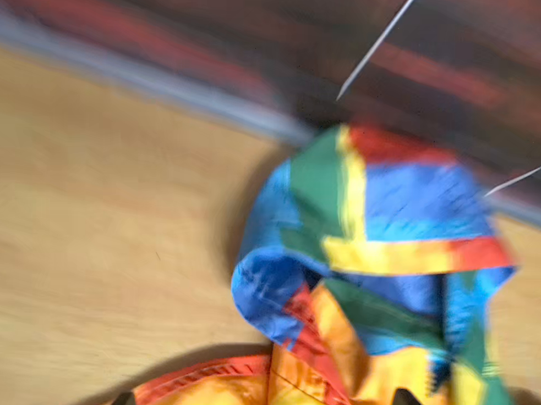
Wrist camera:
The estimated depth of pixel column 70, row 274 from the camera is 24 centimeters.
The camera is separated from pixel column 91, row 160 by 27 centimeters.
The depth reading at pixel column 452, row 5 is 23 centimeters.
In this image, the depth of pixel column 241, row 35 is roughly 27 centimeters.
